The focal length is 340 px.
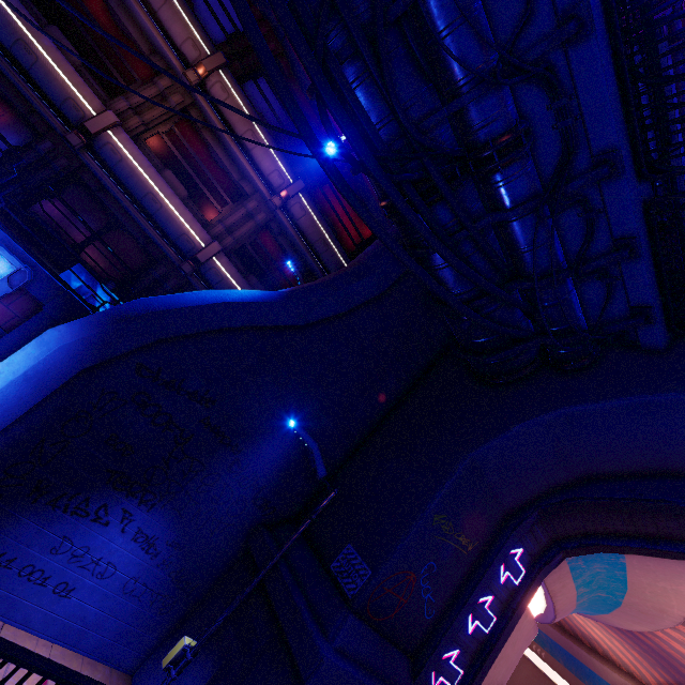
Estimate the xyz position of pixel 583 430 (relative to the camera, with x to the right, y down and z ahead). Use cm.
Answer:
(516, 189, 732)

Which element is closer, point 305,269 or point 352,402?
point 352,402

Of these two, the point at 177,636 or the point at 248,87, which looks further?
the point at 248,87

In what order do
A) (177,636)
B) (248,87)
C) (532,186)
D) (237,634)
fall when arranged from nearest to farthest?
(532,186) → (237,634) → (177,636) → (248,87)

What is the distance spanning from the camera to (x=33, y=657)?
321 centimetres

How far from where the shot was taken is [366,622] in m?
6.68

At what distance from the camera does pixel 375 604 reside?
6.70 metres

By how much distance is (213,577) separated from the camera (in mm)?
8117

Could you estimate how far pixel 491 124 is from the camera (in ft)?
17.7

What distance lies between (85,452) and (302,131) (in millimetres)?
6896

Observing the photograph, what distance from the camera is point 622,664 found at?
988 inches

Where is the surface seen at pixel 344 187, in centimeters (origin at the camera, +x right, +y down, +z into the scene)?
(2, -226, 501)

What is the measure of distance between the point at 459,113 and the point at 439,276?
9.59 ft

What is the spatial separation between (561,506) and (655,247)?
601 cm

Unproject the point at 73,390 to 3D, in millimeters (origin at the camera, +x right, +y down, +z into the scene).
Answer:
(-4989, 883, 6348)

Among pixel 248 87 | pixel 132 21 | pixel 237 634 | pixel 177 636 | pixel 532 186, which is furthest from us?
pixel 248 87

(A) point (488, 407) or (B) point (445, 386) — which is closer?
(A) point (488, 407)

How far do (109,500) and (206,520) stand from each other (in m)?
2.05

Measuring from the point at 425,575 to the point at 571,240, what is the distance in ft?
24.6

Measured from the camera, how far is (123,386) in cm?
673

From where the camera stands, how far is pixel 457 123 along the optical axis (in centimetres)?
572

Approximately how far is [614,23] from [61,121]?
14736 mm

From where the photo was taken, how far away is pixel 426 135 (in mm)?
5926
